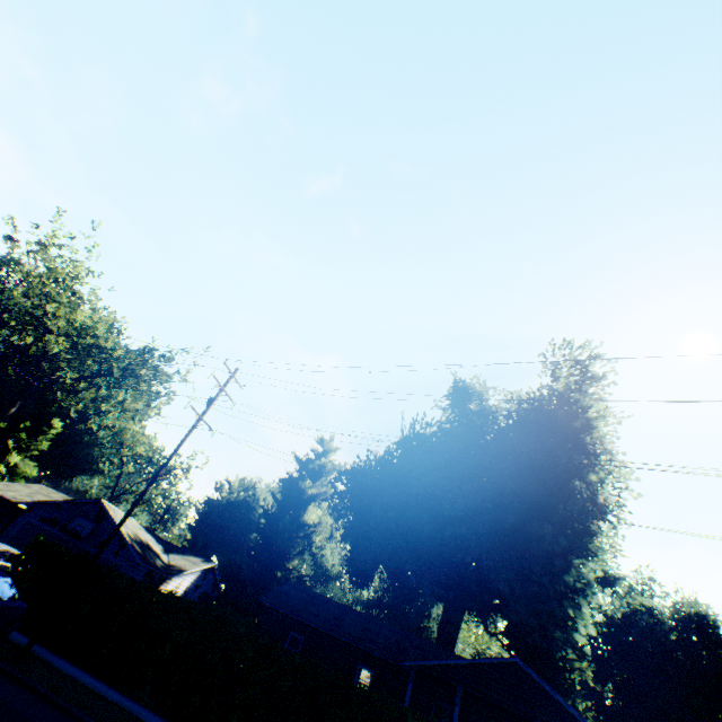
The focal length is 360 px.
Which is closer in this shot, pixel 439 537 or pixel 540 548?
pixel 540 548

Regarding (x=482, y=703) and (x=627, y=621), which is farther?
(x=627, y=621)

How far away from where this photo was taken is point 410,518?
102ft

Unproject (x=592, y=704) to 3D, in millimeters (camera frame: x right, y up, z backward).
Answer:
(26109, -38687, -40656)

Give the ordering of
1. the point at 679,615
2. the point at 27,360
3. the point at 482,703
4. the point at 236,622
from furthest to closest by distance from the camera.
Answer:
the point at 27,360, the point at 679,615, the point at 236,622, the point at 482,703

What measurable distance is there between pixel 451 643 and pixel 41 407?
67675 mm

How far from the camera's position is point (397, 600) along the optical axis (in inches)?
1330

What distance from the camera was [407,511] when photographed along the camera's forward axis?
3447 centimetres

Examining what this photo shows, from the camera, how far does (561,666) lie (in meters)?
30.5

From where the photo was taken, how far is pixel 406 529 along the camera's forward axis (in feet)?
103

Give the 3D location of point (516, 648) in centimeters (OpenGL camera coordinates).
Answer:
(1355, -2508, -3153)

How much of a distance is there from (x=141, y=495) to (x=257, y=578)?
95.9 ft

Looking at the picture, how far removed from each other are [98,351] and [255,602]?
35045mm

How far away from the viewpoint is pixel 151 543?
28547mm

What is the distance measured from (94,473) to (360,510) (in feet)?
208

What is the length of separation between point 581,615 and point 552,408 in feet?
46.2

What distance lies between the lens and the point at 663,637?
136 ft

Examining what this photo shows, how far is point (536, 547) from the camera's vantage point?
23281mm

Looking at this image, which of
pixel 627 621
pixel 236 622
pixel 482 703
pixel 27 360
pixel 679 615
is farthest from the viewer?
pixel 27 360

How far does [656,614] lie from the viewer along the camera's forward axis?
43094 mm

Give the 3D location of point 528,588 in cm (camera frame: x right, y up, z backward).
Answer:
(1080, -1466, -2328)

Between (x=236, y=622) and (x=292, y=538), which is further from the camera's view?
(x=292, y=538)

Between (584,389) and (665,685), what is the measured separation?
37766mm
